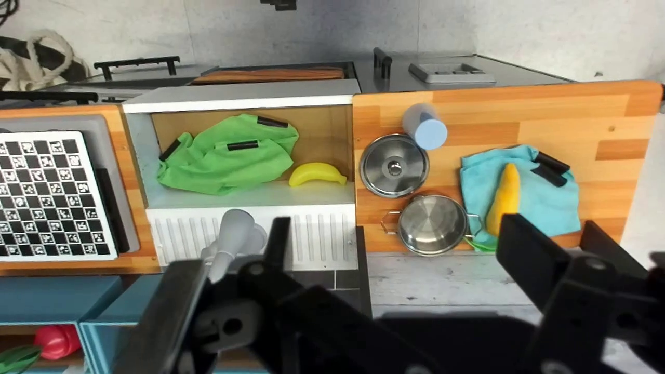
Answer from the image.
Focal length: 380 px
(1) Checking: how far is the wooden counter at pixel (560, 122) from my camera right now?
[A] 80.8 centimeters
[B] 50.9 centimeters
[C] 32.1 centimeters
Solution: [B] 50.9 centimeters
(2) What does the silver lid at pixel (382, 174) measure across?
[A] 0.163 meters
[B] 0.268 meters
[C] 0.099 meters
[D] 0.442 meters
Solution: [C] 0.099 meters
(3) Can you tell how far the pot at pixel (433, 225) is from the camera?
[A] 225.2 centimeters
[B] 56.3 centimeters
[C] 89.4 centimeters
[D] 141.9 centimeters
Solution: [B] 56.3 centimeters
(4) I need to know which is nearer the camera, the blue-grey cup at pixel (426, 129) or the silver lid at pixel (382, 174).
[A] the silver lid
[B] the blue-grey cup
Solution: [B] the blue-grey cup
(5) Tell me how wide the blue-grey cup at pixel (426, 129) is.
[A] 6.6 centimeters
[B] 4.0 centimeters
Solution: [B] 4.0 centimeters
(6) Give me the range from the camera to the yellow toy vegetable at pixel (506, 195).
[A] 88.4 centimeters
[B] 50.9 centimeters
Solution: [B] 50.9 centimeters
